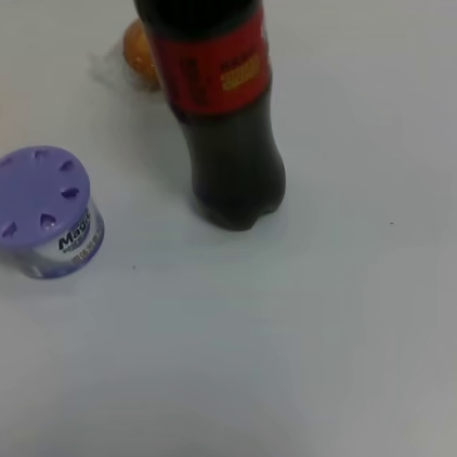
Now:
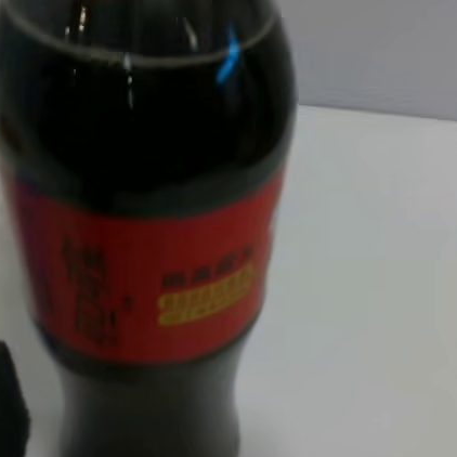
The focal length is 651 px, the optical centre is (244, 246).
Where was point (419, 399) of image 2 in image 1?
[445, 134]
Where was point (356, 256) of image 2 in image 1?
[409, 50]
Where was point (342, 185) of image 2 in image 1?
out of view
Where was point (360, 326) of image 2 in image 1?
[409, 97]
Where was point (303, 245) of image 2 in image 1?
[371, 49]
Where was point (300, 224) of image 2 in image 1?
[369, 34]
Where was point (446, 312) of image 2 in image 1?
out of view
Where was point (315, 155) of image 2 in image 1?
out of view
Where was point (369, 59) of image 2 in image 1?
out of view
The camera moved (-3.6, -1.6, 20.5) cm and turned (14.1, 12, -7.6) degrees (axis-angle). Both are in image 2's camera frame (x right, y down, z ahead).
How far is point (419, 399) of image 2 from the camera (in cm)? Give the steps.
Same point in image 1: (445, 134)
Lens distortion: small
Without the rotation = (445, 134) rotated by (-14.1, -12, 7.6) degrees = (303, 314)
Disparity in x = 303 - 419 = -116 px
Pixels from centre = 303 - 244 = 59 px
Depth = (focal length × move right - pixels from centre × move ahead) / disparity = (651 × (-3.6) - 59 × 20.5) / (-116) = (-2343.6 - 1209.5) / (-116) = -3553.1 / (-116) = 30.6 cm
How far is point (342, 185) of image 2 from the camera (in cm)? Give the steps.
Same point in image 1: out of view, so can't triangulate
Estimated depth ≈ 42.7 cm
